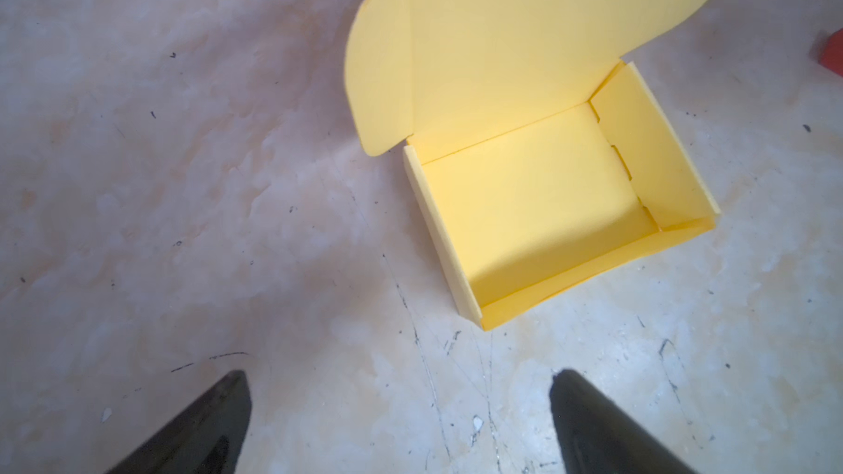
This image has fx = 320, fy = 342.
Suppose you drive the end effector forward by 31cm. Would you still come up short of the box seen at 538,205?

No.

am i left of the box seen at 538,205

Yes.

